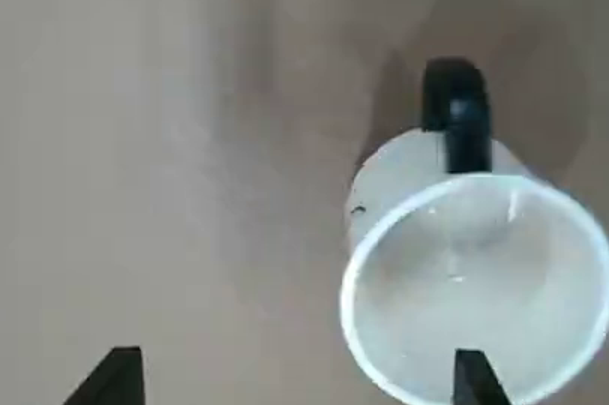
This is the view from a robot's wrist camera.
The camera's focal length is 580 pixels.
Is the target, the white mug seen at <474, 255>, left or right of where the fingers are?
My answer: right.
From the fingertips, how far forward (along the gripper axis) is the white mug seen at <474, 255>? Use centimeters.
Something like 13.0 centimeters.
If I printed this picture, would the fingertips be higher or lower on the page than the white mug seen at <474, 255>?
The fingertips are lower in the picture.
